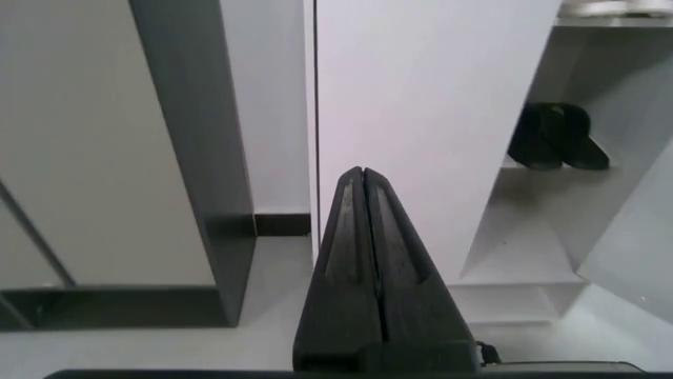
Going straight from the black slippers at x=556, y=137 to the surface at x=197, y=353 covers 0.706 m.
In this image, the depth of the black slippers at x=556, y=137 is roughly 0.524 m.
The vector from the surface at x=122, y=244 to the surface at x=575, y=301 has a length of 0.747 m.
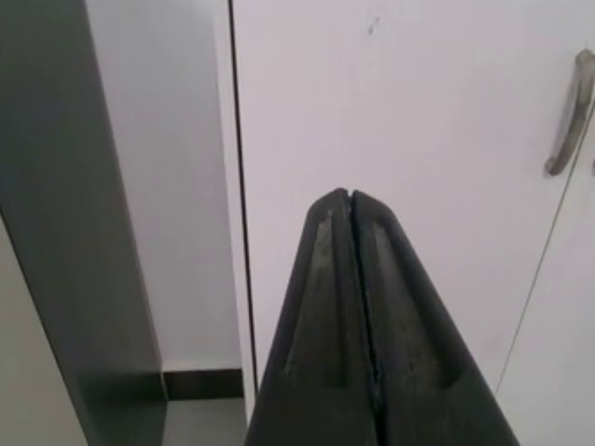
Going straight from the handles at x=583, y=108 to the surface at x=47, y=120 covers 0.390 m.
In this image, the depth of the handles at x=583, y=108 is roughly 0.365 m.
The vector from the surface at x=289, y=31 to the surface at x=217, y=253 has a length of 0.475 m.
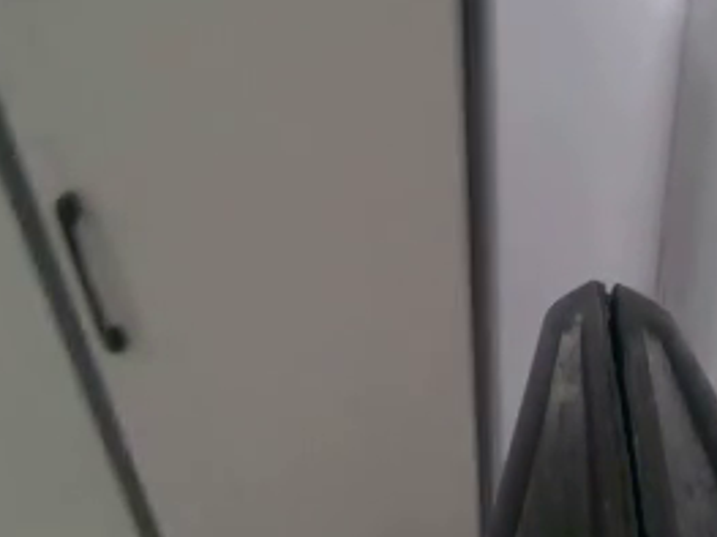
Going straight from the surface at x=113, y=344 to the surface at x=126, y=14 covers 0.195 m.
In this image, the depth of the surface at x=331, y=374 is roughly 0.544 m.
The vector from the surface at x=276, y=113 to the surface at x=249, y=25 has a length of 0.042 m.
